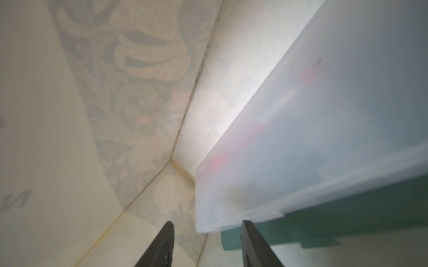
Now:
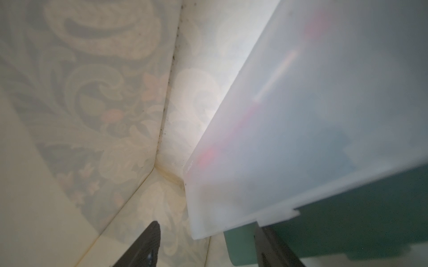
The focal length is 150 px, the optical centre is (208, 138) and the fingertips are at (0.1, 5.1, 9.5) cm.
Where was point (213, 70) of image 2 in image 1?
[225, 94]
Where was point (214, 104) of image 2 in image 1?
[222, 121]
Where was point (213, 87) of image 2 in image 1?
[224, 107]
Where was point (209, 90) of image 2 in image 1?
[220, 109]
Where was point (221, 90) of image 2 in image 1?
[229, 111]
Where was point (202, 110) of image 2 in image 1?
[213, 123]
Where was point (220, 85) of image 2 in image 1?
[229, 107]
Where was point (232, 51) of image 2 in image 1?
[241, 83]
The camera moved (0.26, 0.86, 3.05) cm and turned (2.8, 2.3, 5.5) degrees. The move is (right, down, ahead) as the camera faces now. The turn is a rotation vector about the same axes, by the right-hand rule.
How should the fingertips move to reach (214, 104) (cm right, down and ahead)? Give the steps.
Match in image 1: (222, 121)
Lens distortion: small, but non-square pixels can throw off triangulation
Depth by eye ≈ 13.0 cm
Right of the camera ≈ 0.5 cm
Down from the camera ≈ -2.7 cm
Offset = (right, down, depth) - fingertips = (0.5, -2.7, 13.0) - (0.1, 5.1, 9.5) = (0.4, -7.8, 3.5) cm
Is that point where the fingertips would close? no
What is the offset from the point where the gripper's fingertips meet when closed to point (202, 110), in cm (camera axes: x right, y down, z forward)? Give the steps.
Match in image 1: (213, 123)
Lens distortion: small, but non-square pixels can throw off triangulation
Depth by eye ≈ 13.6 cm
Right of the camera = (x - centre x) × depth / focal length = (202 - 208) × 13.6 / 150 = -0.5 cm
Down from the camera = (y - centre y) × depth / focal length = (110 - 138) × 13.6 / 150 = -2.5 cm
Offset = (right, down, depth) - fingertips = (-0.5, -2.5, 13.6) - (0.1, 5.1, 9.5) = (-0.6, -7.6, 4.1) cm
Is that point where the fingertips would close? no
